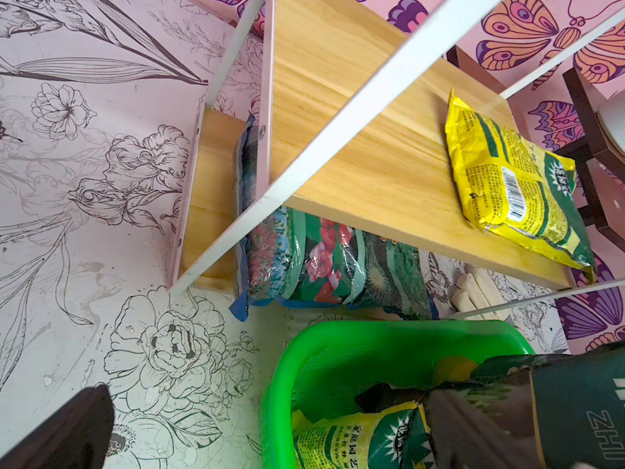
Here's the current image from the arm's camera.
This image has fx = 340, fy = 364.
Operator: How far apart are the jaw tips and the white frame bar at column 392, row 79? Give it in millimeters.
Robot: about 99mm
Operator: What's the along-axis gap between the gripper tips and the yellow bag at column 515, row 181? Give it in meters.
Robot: about 0.164m
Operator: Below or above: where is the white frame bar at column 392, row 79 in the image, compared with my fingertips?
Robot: above
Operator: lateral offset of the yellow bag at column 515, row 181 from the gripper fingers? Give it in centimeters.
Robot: 17.5cm right
